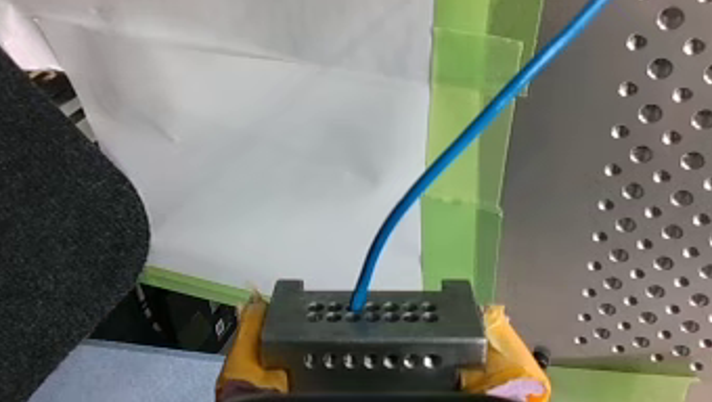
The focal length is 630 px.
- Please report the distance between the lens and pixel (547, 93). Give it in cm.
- 27.3 centimetres
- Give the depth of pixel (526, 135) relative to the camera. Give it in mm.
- 290 millimetres
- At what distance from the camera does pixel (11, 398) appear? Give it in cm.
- 41.0 centimetres
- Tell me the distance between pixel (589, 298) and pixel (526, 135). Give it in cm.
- 10.6 centimetres
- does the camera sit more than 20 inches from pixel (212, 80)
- nope
